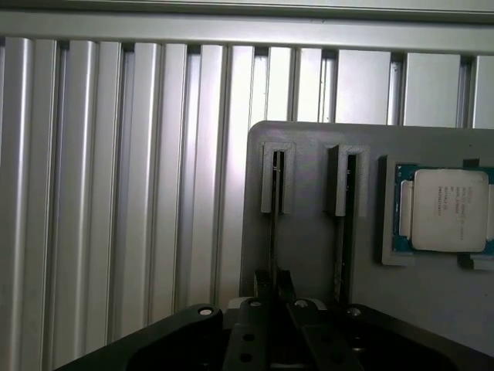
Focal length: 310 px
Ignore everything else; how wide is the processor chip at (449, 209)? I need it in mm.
Looks like 38 millimeters.

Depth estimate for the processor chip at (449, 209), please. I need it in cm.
I'd say 15.4 centimeters.

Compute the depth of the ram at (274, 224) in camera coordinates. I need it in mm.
The ram at (274, 224) sits about 154 millimeters away.

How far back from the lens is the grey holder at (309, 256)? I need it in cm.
Looks like 17.1 centimeters.

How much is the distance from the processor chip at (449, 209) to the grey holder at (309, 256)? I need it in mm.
Straight line: 76 millimeters.

